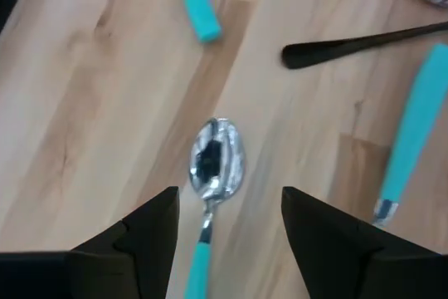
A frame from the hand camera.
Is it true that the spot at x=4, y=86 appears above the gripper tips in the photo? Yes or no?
Yes.

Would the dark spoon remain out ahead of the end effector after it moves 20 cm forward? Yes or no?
No.

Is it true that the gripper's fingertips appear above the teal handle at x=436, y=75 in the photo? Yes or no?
No.

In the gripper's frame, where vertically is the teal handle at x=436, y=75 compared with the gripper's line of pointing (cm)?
4.3 cm up.

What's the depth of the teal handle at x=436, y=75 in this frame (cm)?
About 17.1 cm.

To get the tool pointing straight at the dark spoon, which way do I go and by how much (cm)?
6.4 cm to the right / 5.6 cm up.

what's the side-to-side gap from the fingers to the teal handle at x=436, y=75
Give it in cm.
13.8 cm to the right.

